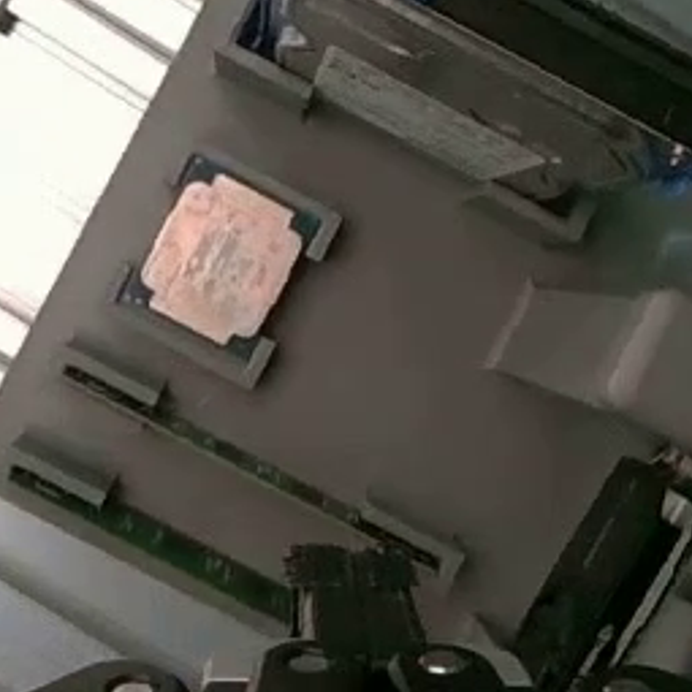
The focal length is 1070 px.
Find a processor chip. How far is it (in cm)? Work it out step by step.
Pixel: (229, 245)
Endpoints: (188, 326), (256, 190)
Span in pixels = √((256 - 188)² + (326 - 190)²) = 152 px
Actual span ≈ 4.9 cm
Distance from the camera = focal length · actual span / span in pixels = 1070 · 4.9 / 152 = 34.5 cm
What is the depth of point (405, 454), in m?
0.360
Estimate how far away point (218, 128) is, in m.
0.361
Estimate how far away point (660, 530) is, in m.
0.290
